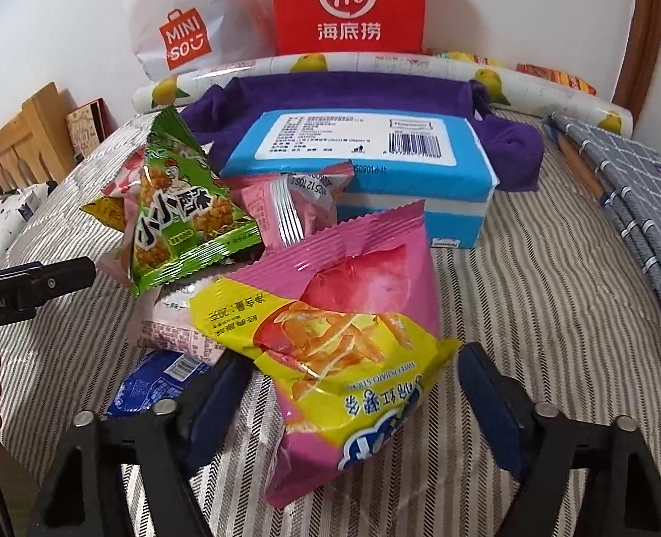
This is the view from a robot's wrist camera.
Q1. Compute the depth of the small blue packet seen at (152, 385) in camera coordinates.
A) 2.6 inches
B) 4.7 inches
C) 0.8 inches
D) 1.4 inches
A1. B

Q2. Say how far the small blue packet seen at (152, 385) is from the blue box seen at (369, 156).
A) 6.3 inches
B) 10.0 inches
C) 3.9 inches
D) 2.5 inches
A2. A

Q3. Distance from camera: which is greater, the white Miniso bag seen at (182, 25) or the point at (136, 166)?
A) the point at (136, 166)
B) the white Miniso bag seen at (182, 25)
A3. B

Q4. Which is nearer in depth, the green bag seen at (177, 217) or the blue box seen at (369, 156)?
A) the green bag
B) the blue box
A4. A

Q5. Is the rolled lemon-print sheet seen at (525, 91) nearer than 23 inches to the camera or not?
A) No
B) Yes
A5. B

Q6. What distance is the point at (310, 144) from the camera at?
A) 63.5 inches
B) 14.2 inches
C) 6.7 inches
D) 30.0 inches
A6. C

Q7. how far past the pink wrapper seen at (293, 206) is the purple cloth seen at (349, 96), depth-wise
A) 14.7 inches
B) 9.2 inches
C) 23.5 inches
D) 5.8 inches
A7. B

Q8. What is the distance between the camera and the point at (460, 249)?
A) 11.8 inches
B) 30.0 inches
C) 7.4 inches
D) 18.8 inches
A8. C

